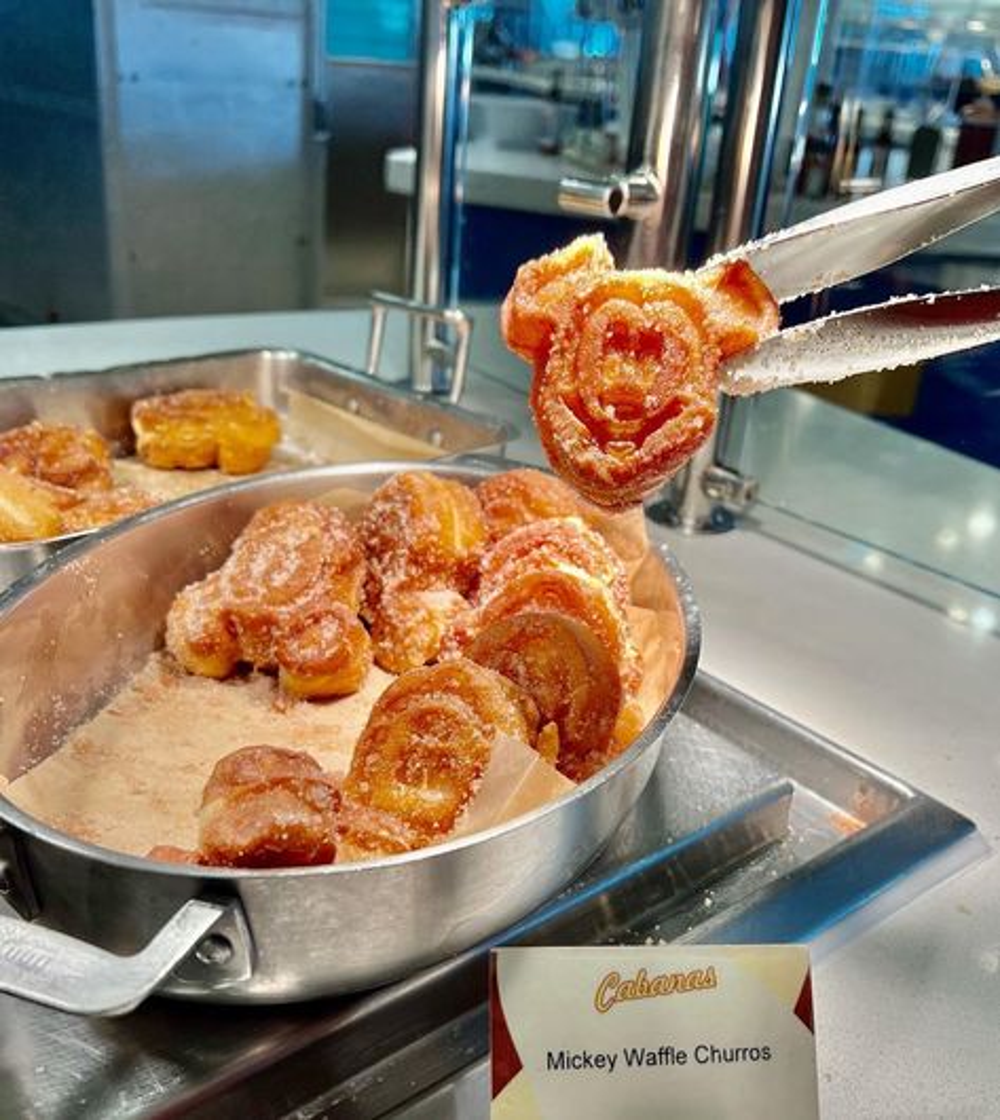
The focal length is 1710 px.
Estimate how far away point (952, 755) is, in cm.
71.3
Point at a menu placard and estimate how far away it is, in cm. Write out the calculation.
Pixel: (652, 1034)
Opposite edges: (491, 1034), (812, 1034)
Span in pixels = 812 - 491 = 321 px
True span ~ 9.1 cm
Depth = focal length * true span / span in pixels = 1710 * 9.1 / 321 = 48.5 cm
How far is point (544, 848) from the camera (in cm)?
52.3
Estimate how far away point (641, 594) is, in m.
0.709
